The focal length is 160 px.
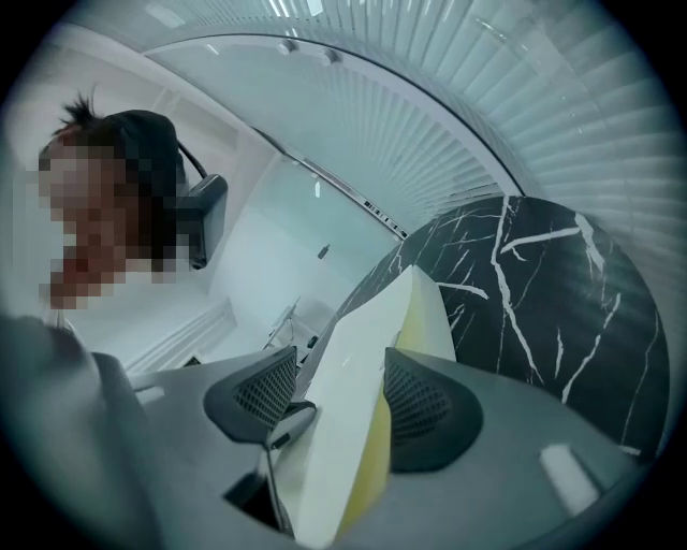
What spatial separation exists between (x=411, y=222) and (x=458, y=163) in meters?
0.679

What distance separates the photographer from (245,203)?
7.443 feet

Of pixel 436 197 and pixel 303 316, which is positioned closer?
pixel 436 197

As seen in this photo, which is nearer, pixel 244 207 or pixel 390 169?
pixel 390 169

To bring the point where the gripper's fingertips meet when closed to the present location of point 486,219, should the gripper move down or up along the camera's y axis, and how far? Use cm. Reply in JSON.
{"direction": "up", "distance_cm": 14.4}

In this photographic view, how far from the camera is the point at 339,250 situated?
220.7cm

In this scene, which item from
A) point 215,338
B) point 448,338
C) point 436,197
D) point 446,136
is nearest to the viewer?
point 448,338

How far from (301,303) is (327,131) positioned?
239.9 centimetres

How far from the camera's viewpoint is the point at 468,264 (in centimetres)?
21.7

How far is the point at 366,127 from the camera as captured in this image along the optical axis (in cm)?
35.8

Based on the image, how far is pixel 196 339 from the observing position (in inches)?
85.70

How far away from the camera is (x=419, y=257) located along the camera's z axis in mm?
385

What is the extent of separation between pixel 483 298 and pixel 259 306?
311.3 centimetres

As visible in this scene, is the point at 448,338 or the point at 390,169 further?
the point at 390,169

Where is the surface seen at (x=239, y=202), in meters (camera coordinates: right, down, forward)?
(-1.661, -1.110, 2.270)

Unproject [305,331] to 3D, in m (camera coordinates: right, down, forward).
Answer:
(-0.679, 1.101, 2.831)

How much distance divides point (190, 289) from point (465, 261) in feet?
13.422

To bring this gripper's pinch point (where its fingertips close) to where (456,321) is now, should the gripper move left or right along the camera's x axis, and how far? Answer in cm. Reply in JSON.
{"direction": "right", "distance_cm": 15.3}

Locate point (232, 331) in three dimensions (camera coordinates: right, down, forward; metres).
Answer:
(-2.213, 1.213, 2.803)

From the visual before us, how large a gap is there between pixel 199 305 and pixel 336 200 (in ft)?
10.519

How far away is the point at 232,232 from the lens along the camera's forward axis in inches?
94.14

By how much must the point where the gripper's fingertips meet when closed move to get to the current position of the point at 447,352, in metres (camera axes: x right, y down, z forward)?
(0.118, 0.034, 0.039)

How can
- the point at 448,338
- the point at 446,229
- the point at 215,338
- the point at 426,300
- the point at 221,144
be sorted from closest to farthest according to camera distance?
the point at 448,338
the point at 426,300
the point at 446,229
the point at 221,144
the point at 215,338

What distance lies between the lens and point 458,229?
29.3cm

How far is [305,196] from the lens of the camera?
2.057 metres

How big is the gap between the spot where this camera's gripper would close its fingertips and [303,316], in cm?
271.8

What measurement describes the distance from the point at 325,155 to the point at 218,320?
3482 millimetres
